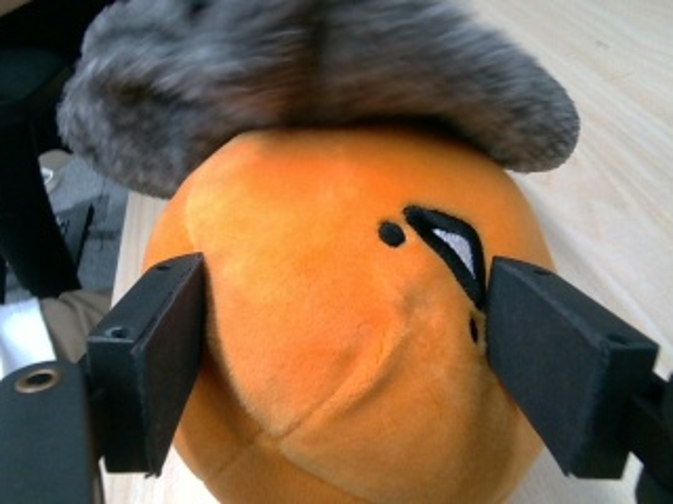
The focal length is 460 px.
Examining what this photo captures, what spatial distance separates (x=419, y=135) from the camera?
0.414ft

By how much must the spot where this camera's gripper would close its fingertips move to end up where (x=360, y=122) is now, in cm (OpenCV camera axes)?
(0.7, -4.2, 1.2)

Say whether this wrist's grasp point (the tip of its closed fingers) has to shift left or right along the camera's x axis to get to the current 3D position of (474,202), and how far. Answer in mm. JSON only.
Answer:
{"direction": "right", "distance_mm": 30}

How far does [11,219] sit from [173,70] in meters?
0.426

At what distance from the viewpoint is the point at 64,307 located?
0.337 metres

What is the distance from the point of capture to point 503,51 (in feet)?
0.373

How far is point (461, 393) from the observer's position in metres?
0.083

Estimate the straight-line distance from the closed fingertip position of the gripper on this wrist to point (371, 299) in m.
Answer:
0.031

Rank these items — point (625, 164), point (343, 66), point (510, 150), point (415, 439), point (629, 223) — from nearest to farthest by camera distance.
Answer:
point (415, 439)
point (343, 66)
point (510, 150)
point (629, 223)
point (625, 164)

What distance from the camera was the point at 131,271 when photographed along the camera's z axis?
244mm

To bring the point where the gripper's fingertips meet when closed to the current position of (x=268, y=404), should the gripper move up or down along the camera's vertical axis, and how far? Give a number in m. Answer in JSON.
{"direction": "down", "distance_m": 0.020}

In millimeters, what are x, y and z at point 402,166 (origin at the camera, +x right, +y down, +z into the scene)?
(16, -21, 117)

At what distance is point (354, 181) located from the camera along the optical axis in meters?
0.111

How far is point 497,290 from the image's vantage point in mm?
90

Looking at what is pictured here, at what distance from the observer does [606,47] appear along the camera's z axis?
33.3 centimetres

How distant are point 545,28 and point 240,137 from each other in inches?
13.35

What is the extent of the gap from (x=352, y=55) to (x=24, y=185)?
43.5 centimetres

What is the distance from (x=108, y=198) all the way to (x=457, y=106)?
155.0 cm

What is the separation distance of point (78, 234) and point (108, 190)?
0.752 feet

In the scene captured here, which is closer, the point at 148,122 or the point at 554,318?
the point at 554,318

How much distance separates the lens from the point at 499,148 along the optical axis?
0.131m

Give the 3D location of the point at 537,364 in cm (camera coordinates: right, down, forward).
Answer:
(3.3, 1.9, 7.8)

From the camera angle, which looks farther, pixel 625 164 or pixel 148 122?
pixel 625 164

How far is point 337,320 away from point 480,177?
5.9 cm

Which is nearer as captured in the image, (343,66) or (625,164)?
(343,66)

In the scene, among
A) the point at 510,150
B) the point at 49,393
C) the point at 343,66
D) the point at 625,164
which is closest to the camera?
the point at 49,393

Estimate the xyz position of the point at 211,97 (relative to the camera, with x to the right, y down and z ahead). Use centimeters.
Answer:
(-3.3, -4.0, 11.7)
